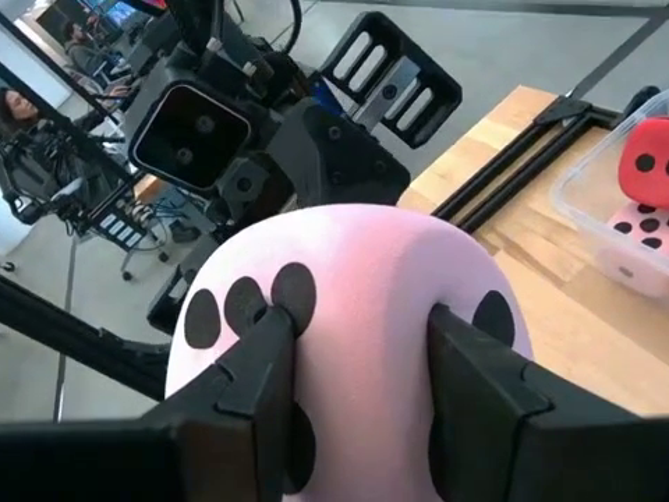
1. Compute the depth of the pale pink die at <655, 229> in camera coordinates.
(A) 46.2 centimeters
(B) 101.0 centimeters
A
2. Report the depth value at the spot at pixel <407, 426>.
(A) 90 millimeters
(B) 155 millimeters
A
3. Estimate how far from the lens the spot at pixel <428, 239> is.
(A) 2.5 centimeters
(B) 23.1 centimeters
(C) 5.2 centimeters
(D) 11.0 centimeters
D
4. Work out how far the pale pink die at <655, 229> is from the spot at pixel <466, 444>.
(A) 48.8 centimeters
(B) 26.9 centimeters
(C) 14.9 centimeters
A
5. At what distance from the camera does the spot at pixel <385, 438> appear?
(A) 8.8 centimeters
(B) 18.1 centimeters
A
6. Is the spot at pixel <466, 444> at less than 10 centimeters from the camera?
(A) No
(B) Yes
B
